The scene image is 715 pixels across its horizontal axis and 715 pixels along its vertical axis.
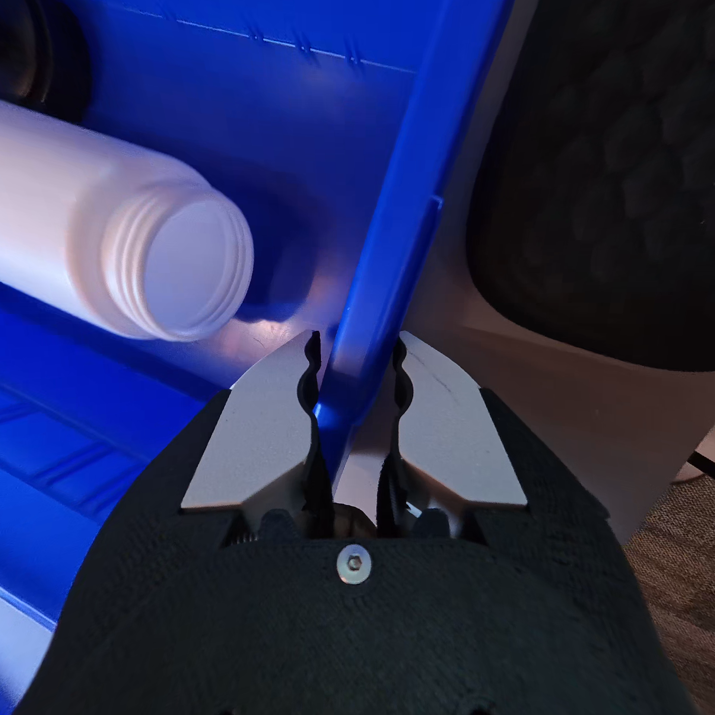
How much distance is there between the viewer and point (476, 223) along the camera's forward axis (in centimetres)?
11.9

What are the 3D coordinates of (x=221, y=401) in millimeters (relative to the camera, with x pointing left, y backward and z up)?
(40, -88, -13)

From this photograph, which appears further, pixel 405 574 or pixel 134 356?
pixel 134 356

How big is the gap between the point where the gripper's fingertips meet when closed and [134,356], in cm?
14.6

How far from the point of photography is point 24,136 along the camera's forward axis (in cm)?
10.7

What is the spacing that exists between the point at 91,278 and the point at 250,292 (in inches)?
2.59

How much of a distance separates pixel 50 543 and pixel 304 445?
13.1 cm

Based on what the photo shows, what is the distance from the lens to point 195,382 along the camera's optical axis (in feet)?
0.595

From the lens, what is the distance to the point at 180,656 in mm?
40

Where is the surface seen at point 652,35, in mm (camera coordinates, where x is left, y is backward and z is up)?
(-88, -90, 96)

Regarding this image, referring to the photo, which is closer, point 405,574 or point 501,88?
point 405,574

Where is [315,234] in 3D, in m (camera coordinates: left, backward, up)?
(0.021, -0.146, 0.060)

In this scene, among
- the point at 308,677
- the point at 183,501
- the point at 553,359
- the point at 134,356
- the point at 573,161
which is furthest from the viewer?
the point at 134,356

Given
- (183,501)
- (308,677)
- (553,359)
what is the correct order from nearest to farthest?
(308,677) → (183,501) → (553,359)

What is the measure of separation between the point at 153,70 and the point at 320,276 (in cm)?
13.0

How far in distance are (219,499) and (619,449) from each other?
15.9 centimetres

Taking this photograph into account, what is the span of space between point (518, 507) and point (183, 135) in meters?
0.207

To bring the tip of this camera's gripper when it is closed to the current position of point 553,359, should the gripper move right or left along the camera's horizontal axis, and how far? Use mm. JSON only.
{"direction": "right", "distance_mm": 86}

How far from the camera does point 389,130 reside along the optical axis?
0.418 ft

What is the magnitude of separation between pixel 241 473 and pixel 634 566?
1.222 m

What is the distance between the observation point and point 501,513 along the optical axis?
0.198 ft

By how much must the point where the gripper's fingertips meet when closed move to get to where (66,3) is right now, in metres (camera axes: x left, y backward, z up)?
(0.145, -0.006, 0.167)

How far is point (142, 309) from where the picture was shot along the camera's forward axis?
11.3cm

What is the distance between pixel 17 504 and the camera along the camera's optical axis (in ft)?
0.419

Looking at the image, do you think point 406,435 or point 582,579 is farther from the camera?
point 406,435

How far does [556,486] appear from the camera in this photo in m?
0.065

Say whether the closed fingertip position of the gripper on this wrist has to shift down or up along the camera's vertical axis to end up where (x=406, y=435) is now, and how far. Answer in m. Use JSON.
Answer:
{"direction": "down", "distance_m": 0.030}
